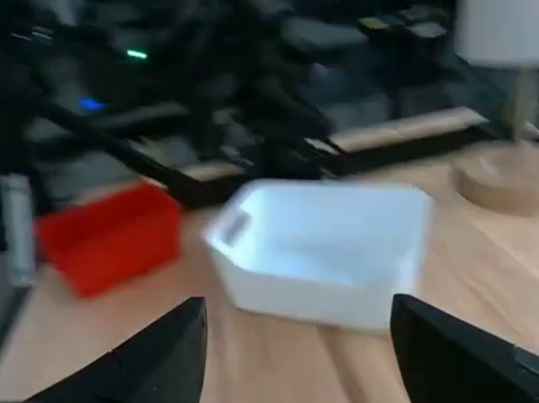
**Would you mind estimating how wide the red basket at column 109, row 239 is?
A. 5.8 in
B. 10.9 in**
A

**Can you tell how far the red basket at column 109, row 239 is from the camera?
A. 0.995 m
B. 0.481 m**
B

